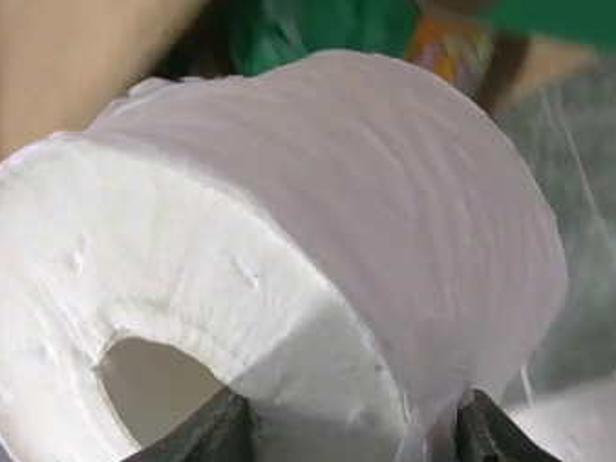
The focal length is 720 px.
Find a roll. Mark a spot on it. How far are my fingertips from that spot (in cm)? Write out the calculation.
Where the fingertips would meet: at (373, 397), depth: about 14.9 cm
Roll: at (315, 238), depth: about 11.9 cm
Ahead = object depth - fingertip depth = 11.9 - 14.9 = -3.0 cm
Right of the fingertips: about -0.9 cm
Down from the fingertips: about -3.0 cm
Distance = sqrt(ahead^2 + right^2 + down^2) = sqrt((-3.0)^2 + (-0.9)^2 + (-3.0)^2) = 4.3 cm
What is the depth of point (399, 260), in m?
0.134
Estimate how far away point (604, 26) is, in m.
0.311
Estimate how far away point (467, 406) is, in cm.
13.8
